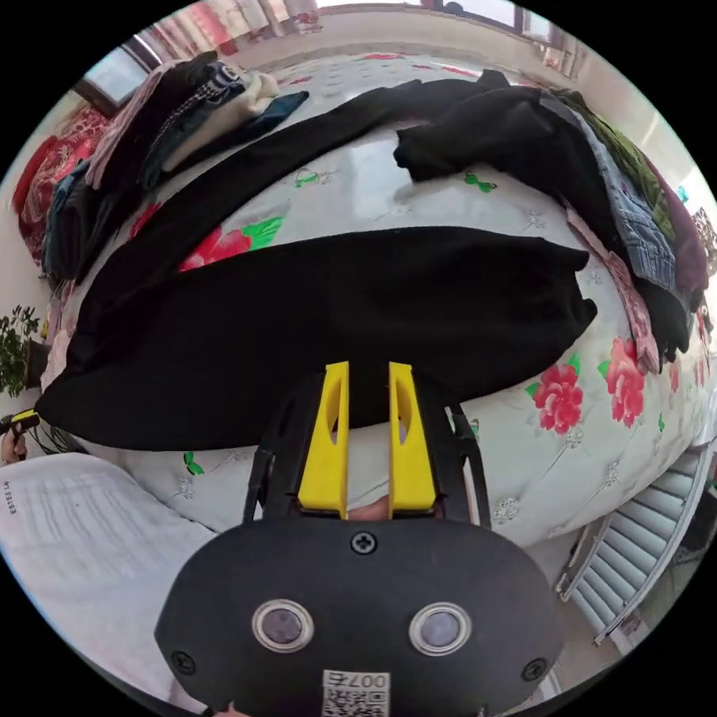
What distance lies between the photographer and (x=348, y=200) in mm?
391

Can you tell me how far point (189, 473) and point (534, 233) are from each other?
87.5 centimetres

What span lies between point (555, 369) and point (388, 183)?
483 mm

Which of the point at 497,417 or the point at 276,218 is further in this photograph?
the point at 276,218

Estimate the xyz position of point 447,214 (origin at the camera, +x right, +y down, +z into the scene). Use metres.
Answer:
(0.173, -0.281, 0.365)

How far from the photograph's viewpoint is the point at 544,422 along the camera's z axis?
28.6cm

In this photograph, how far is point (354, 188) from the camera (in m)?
0.40

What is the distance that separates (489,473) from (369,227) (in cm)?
46.2

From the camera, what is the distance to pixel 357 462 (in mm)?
305

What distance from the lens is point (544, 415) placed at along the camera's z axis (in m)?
0.29

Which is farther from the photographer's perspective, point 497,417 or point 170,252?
point 170,252

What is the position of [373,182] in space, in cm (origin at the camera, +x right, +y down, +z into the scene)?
(3.2, -37.9, 39.5)

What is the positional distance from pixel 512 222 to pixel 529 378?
32.3 centimetres

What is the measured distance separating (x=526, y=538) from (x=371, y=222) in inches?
25.51

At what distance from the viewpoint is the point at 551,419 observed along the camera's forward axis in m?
0.28

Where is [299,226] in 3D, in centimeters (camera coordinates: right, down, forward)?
(-11.5, -26.0, 38.9)

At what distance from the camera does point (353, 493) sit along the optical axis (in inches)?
11.59

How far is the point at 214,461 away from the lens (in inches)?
13.21

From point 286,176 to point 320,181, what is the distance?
105 mm

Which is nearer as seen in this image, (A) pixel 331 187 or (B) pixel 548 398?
(B) pixel 548 398

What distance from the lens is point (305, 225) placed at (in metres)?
0.39
